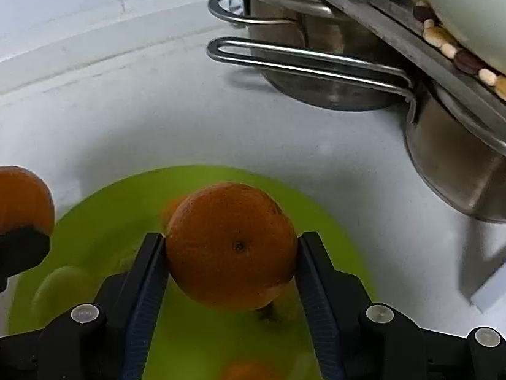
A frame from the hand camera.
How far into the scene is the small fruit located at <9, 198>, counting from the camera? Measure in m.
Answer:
Around 0.124 metres.
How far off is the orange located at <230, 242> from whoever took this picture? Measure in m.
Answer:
0.103 metres or so.
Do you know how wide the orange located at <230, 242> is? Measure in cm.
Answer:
3.9 centimetres wide.
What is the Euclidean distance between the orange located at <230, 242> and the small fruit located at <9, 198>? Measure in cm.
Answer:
Straight line: 8.6 centimetres.
